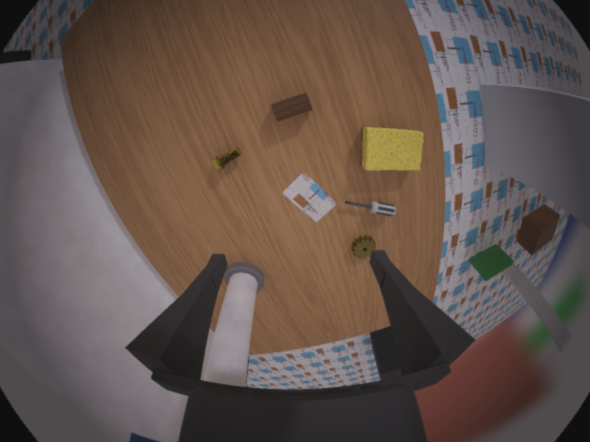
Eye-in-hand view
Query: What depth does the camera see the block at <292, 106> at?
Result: In this image, the depth of the block at <292, 106> is roughly 0.272 m.
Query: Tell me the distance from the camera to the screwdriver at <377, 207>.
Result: The screwdriver at <377, 207> lies at roughly 0.358 m from the camera.
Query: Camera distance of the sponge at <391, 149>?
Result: The estimated depth of the sponge at <391, 149> from the camera is 0.299 m.
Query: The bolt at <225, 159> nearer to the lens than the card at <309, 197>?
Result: Yes.
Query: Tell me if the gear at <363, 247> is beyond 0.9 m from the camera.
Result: No.
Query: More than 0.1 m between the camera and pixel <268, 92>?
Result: Yes.
